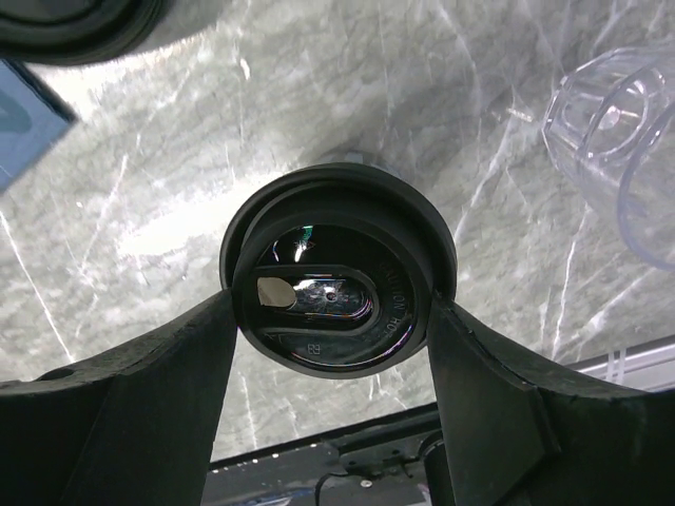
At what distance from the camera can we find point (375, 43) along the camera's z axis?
0.202 metres

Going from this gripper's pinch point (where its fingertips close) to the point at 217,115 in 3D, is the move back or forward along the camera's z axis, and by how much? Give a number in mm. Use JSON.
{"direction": "forward", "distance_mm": 69}

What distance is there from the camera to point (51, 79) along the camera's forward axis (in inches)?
8.12

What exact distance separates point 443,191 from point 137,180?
0.579ft

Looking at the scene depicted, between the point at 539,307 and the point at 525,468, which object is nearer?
the point at 525,468

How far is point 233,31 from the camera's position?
0.649ft

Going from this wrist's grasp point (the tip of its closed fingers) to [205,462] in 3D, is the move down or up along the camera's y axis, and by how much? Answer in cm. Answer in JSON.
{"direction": "down", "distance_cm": 4.1}

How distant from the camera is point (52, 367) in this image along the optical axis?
311mm

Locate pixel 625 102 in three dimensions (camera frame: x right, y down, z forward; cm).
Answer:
(14.9, -7.9, 21.8)

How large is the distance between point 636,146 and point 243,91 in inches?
8.49

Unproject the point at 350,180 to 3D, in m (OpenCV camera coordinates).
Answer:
(0.002, -0.022, 0.130)

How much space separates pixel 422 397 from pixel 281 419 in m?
0.119

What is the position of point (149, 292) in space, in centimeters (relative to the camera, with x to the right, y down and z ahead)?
(-13.1, 2.8, 27.6)

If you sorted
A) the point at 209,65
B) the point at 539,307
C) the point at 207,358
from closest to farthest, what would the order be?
the point at 207,358 → the point at 209,65 → the point at 539,307

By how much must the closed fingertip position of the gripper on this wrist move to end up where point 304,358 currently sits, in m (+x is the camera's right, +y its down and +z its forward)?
(-0.010, 0.022, 0.005)

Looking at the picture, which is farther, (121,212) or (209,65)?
(121,212)

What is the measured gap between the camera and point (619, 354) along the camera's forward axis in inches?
12.38

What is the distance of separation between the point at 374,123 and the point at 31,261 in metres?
0.233

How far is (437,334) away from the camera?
132 millimetres

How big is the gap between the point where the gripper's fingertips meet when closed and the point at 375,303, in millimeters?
18

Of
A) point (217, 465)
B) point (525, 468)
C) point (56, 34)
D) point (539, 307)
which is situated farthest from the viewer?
point (217, 465)

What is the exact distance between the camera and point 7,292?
0.899ft

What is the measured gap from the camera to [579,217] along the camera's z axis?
25.3cm

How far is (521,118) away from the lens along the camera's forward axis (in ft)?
0.728

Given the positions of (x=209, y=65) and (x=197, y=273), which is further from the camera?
(x=197, y=273)

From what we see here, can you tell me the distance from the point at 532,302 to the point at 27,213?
327 mm

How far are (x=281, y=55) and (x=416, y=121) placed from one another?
0.077 meters
